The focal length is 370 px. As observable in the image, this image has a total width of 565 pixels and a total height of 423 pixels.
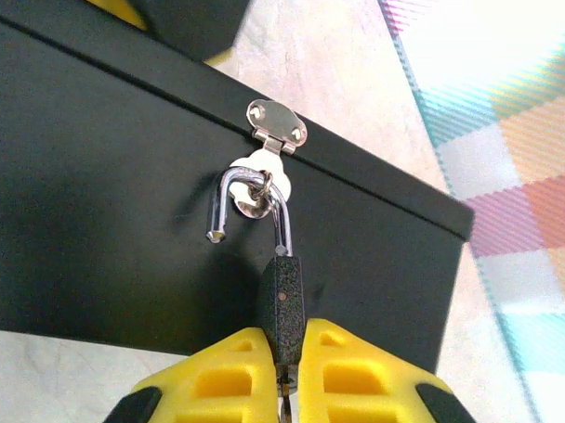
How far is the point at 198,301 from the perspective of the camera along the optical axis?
112mm

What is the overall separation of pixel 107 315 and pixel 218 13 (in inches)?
4.02

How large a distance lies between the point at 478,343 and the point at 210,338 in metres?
0.48

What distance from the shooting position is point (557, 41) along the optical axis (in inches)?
15.91

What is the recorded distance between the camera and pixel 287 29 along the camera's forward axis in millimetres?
403

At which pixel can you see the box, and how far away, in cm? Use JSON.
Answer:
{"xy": [98, 170], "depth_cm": 10.3}

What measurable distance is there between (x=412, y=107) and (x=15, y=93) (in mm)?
498

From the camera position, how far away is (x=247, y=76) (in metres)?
0.36

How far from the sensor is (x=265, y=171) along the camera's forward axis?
12.4 cm

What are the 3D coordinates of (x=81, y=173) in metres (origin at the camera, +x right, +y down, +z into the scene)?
(-0.056, -0.010, 0.100)

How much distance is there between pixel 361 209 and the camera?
0.14m

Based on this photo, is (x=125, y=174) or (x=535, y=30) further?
(x=535, y=30)

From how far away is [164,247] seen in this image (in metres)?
0.11

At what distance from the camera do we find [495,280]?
0.52m

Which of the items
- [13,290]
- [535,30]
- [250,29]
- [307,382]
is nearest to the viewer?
[307,382]

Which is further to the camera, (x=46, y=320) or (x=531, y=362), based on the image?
(x=531, y=362)

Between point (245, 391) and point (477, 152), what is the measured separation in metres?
0.52

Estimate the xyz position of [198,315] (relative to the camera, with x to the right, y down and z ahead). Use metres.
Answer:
(-0.026, 0.032, 0.111)
